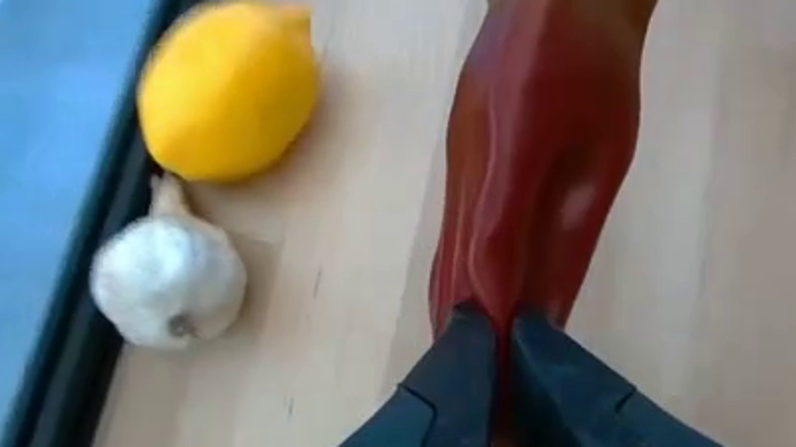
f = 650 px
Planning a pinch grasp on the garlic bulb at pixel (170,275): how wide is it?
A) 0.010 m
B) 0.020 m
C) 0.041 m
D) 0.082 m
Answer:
C
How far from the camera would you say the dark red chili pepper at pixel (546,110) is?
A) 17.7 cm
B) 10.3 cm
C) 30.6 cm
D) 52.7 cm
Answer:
B
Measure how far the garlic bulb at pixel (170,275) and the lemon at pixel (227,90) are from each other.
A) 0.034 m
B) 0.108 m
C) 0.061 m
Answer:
C
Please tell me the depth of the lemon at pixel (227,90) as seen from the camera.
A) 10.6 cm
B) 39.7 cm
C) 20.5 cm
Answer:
C
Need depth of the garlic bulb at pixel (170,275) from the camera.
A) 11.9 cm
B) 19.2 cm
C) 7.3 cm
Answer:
B
